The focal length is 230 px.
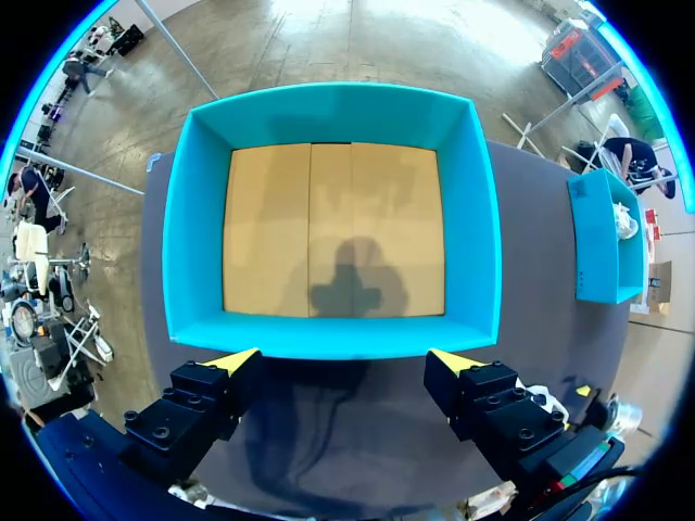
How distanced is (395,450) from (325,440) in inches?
5.73

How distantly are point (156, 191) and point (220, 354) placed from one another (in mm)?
359

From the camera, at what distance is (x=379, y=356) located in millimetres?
203

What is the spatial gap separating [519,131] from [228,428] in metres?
1.971

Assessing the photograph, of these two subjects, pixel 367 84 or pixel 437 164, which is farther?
pixel 437 164

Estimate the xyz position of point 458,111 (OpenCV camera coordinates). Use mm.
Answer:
(149, -204, 224)

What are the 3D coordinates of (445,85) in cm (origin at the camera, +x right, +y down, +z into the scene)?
(70.9, -127.7, 112.9)

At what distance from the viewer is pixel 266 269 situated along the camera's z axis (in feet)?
1.107

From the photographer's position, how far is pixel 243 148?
33.3 cm

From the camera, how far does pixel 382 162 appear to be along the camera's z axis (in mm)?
339

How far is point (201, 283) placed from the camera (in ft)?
0.910

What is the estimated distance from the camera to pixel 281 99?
0.729 ft

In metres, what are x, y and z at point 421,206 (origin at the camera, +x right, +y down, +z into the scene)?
(0.120, -0.093, 0.339)

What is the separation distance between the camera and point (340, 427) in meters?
0.342

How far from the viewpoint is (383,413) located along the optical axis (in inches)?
13.49

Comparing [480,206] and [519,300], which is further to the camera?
[519,300]

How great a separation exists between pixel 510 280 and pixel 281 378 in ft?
1.453

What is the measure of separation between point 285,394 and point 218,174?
15.04 inches

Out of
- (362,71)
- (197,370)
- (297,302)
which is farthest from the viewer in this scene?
(362,71)

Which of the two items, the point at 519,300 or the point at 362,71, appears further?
the point at 362,71

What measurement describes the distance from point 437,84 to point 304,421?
187.4 cm

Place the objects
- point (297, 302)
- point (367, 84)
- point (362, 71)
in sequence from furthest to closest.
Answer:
1. point (362, 71)
2. point (297, 302)
3. point (367, 84)

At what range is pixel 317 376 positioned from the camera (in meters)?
0.342
